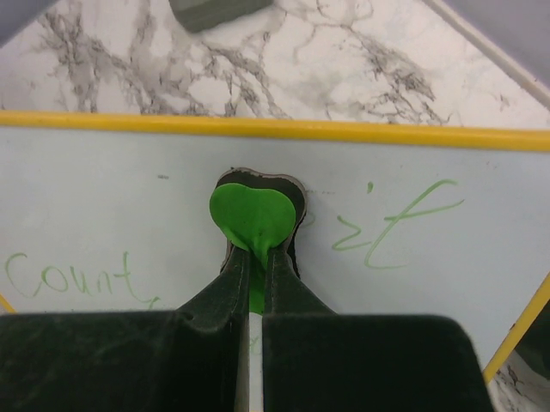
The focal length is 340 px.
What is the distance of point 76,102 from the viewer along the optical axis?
42.3 cm

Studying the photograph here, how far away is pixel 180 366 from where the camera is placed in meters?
0.041

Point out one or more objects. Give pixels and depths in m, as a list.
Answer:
- green heart-shaped eraser (253,214): 0.129 m
- board (129,189): 0.168 m

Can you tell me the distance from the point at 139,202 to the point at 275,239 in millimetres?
82

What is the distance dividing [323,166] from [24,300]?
9.63 inches

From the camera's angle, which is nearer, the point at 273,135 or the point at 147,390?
the point at 147,390

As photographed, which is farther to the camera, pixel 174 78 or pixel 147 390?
pixel 174 78

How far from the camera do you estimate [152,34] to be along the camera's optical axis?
423 mm

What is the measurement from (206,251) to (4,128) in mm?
115

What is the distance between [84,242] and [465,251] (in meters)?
0.206

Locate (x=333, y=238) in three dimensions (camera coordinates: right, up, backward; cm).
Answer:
(2.7, -1.4, -16.0)

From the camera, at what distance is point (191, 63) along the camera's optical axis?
1.332 ft

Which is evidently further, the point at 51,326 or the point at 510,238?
the point at 510,238

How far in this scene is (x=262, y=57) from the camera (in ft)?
1.286

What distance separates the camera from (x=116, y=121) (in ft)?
0.475

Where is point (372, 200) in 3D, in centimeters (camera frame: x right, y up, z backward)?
(4.0, 0.3, -14.3)

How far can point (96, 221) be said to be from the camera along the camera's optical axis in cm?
18.7

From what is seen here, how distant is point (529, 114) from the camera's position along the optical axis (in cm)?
33.2
